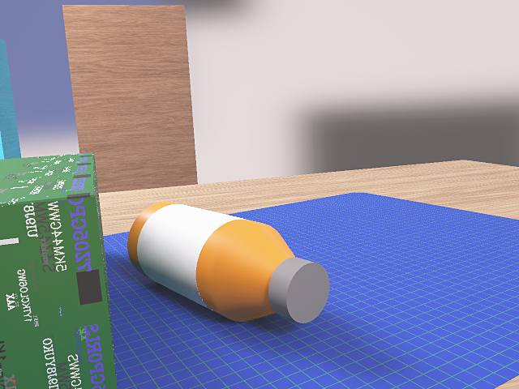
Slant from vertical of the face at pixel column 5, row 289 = 0°
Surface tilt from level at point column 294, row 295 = 90°
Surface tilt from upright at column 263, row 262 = 45°
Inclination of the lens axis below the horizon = 10°
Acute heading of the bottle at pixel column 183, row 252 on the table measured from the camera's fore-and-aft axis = 40°
